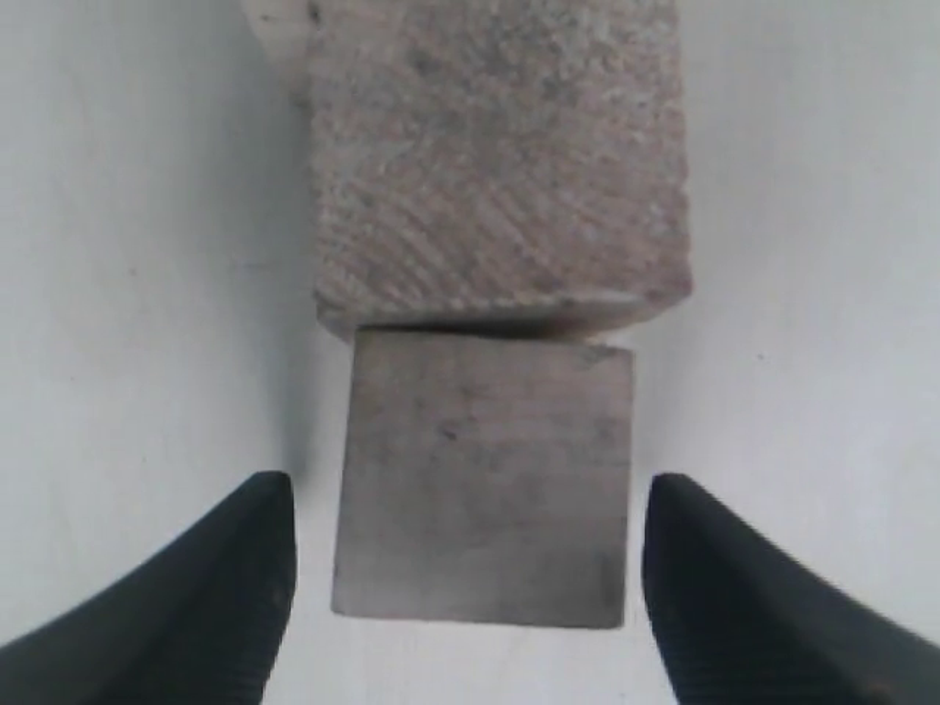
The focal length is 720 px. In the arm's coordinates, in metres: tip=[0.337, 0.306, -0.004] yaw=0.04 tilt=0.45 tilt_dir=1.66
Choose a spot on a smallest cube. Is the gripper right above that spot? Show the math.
Smallest cube: pixel (482, 479)
Going straight down, the gripper lands at: (465, 520)
Error right in the picture ~ 0.002 m
Error up in the picture ~ 0.010 m
Picture right, in the arm's axes = (cos(yaw), sin(yaw)) = (cos(0.04), sin(0.04)) = (0.999, 0.040)
Picture up, in the arm's axes = (-sin(yaw), cos(yaw)) = (-0.040, 0.999)
Move = error right * picture right + error up * picture up = 0.002 * (0.999, 0.040) + 0.010 * (-0.040, 0.999) = (0.002, 0.010) m
New position = tip + move = (0.337, 0.306) + (0.002, 0.010) = (0.339, 0.316) m
Length of the move = sqrt(0.002**2 + 0.010**2) = 0.010 m
Lined up (within 0.02 m)? 0.010 < 0.02, so yes
